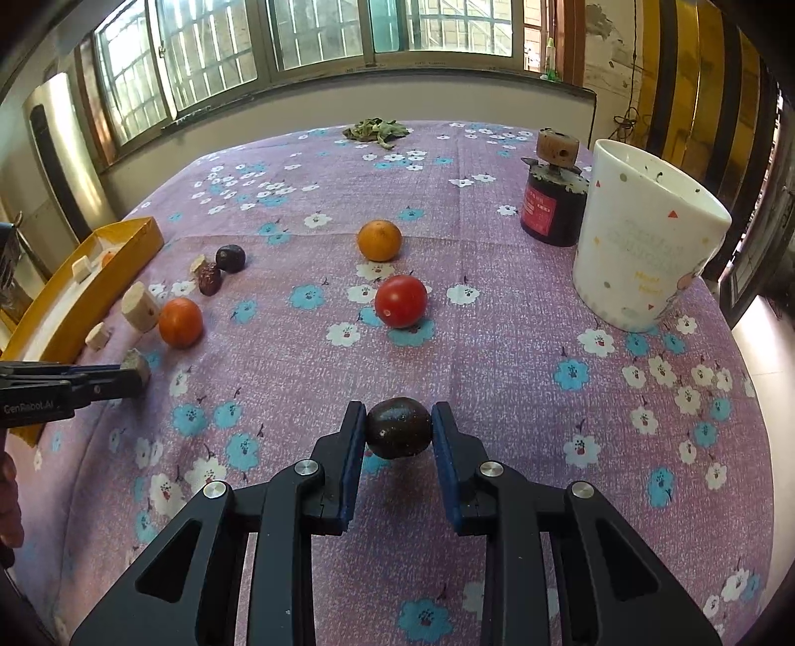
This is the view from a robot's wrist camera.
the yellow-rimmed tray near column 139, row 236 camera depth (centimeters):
25
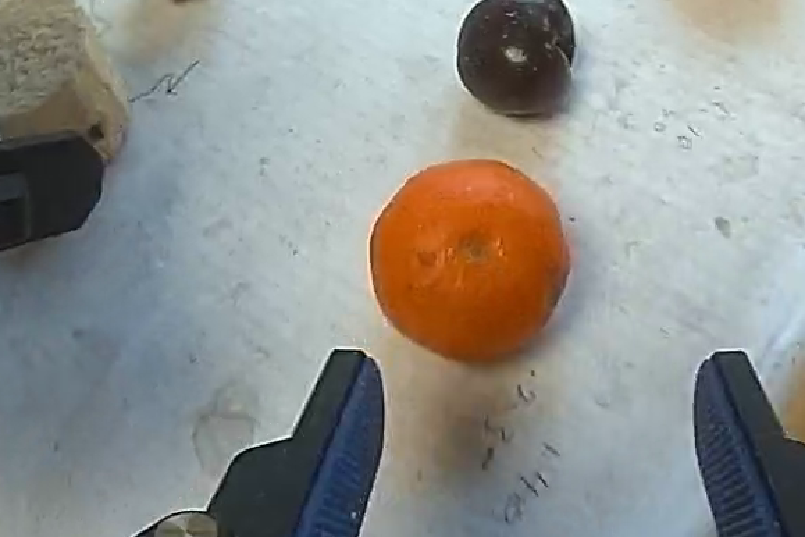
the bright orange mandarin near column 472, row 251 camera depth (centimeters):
14
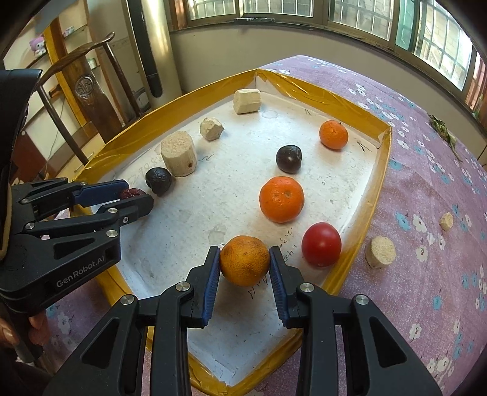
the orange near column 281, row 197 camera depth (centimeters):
13
